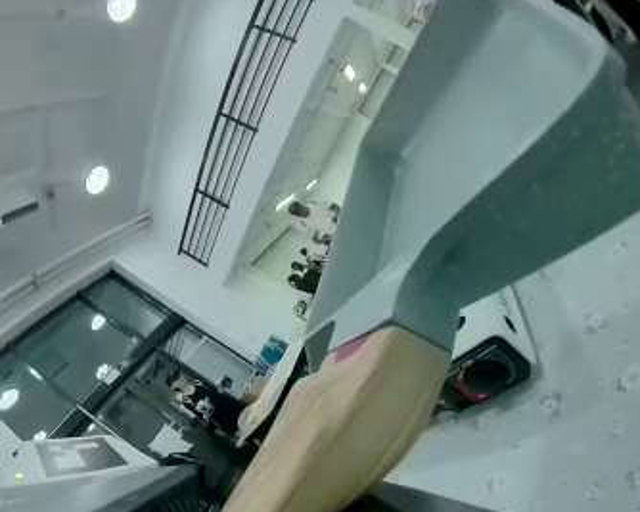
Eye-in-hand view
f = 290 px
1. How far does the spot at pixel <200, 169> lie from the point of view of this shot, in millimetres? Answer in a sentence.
In camera coordinates, the spot at pixel <200, 169> has a depth of 5296 mm.
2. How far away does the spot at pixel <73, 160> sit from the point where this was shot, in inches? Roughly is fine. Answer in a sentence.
The spot at pixel <73, 160> appears at a camera distance of 171 in.
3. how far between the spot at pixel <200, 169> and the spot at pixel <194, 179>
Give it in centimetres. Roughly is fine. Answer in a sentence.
The vector from the spot at pixel <200, 169> to the spot at pixel <194, 179> has a length of 30 cm.
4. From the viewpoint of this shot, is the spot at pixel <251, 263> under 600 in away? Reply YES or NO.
YES
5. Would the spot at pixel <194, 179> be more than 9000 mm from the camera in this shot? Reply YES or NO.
NO
